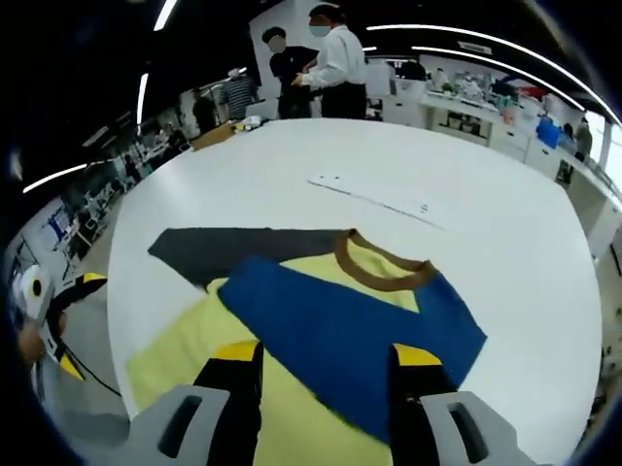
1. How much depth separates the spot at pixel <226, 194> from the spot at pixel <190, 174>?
248 mm.
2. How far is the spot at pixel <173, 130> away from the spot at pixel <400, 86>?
4078 mm.
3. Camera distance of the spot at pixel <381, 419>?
131 mm.
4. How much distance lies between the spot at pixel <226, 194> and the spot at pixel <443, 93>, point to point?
5174 mm.
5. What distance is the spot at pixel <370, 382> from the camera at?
157 mm.
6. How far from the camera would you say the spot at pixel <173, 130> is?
2819 mm.
